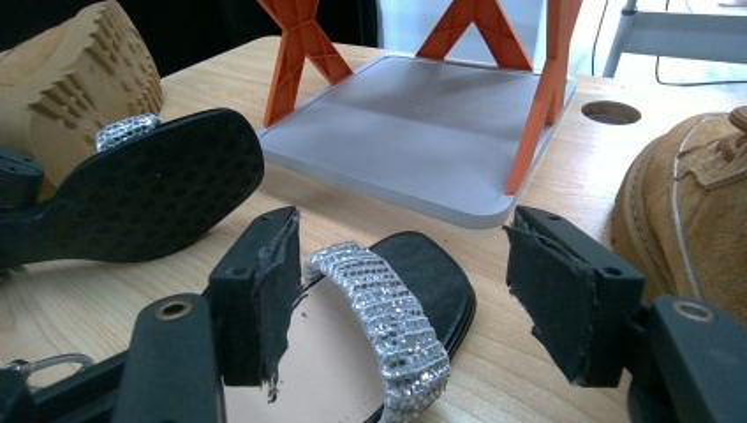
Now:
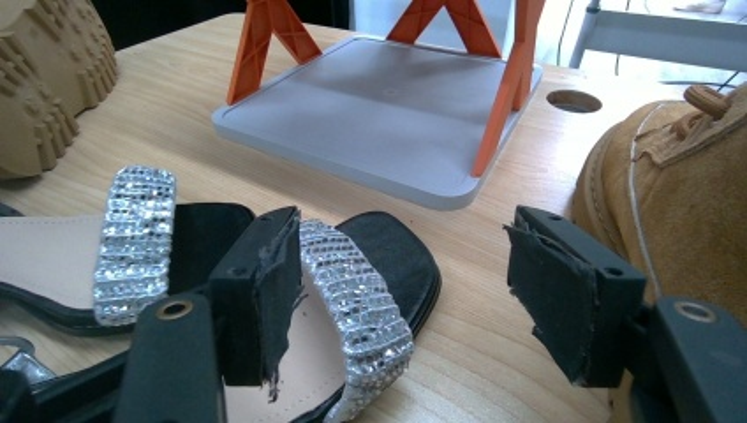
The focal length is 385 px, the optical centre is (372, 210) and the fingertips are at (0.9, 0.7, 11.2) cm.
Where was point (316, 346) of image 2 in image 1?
[354, 367]
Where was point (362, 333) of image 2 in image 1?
[399, 357]
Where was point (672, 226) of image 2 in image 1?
[720, 254]
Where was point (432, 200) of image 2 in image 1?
[466, 219]
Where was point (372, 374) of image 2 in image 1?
[410, 397]
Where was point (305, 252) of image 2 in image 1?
[343, 276]
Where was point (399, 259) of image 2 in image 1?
[433, 280]
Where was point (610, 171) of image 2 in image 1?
[651, 190]
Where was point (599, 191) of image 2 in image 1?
[641, 209]
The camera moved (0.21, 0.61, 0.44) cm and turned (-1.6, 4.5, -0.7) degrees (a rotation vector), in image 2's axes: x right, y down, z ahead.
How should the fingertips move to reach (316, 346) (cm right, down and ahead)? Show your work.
In image 1: (354, 367)
Lens distortion: small
With the camera's turn undone = (354, 367) rotated by (1.6, -4.5, 0.7) degrees = (322, 355)
Disparity in y = 355 − 346 = 9 px, too small to triangulate
Estimated depth ≈ 16.7 cm
Right of the camera = (x − centre x) × depth / focal length = (316 − 372) × 16.7 / 385 = -2.4 cm
Down from the camera = (y − centre y) × depth / focal length = (346 − 210) × 16.7 / 385 = 5.9 cm
From the fingertips = (right, down, depth) − fingertips = (-2.4, 5.9, 16.7) − (0.9, 0.7, 11.2) = (-3.3, 5.2, 5.5) cm
If I closed now, would that point be between the fingertips? no
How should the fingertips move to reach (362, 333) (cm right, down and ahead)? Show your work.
In image 1: (399, 357)
Lens distortion: small
With the camera's turn undone = (399, 357) rotated by (1.6, -4.5, 0.7) degrees = (367, 345)
Disparity in y = 345 − 333 = 12 px
Pixels from centre = 345 − 210 = 135 px
Depth = (focal length × move down − pixels from centre × move ahead) / disparity = (385 × 0.61 − 135 × 0.44) / 12 = (234.85 − 59.4) / 12 = 175.45 / 12 = 14.6 cm
Right of the camera = (x − centre x) × depth / focal length = (362 − 372) × 14.6 / 385 = -0.4 cm
Down from the camera = (y − centre y) × depth / focal length = (333 − 210) × 14.6 / 385 = 4.7 cm
From the fingertips = (right, down, depth) − fingertips = (-0.4, 4.7, 14.6) − (0.9, 0.7, 11.2) = (-1.3, 4.0, 3.4) cm
If I closed now, would that point be between the fingertips? no
